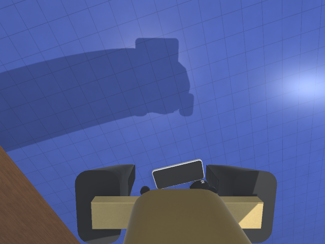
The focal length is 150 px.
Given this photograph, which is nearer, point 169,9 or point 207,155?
point 169,9

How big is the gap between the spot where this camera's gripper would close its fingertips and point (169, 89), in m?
0.26

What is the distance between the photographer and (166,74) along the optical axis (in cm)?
34.5

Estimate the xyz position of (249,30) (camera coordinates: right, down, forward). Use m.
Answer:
(0.194, -0.204, 0.325)

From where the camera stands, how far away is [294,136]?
0.43 meters

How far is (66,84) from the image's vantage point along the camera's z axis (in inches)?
13.28

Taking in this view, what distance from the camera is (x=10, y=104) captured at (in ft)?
1.13

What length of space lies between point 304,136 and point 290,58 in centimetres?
24.2

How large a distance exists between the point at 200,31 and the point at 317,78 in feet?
1.10

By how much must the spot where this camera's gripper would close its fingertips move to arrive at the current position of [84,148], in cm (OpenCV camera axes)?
(-22.0, 2.8, 27.1)

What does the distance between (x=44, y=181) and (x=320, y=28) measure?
2.668ft

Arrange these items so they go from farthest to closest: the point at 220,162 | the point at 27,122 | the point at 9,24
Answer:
the point at 220,162 → the point at 27,122 → the point at 9,24

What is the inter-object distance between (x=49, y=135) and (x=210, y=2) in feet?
1.61

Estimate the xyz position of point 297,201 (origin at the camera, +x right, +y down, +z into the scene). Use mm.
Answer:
(491, 288, 529)

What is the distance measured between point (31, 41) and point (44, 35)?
0.103 ft

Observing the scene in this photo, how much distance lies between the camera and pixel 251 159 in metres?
0.45

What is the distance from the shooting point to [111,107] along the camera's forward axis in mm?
364

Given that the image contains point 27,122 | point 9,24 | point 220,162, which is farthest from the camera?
point 220,162

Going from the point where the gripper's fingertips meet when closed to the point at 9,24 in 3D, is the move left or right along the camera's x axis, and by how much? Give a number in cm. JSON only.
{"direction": "left", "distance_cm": 31.3}

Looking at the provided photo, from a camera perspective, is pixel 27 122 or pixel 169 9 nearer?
pixel 169 9

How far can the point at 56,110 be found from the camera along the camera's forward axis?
14.03 inches

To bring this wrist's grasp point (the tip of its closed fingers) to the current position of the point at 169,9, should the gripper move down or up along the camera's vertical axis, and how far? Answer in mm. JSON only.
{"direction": "up", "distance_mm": 275}

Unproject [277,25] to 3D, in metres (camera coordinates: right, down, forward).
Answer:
(0.258, -0.217, 0.325)

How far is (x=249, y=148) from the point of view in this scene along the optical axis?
435mm

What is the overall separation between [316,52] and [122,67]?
1.536 feet

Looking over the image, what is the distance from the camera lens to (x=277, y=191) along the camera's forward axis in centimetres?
50.6
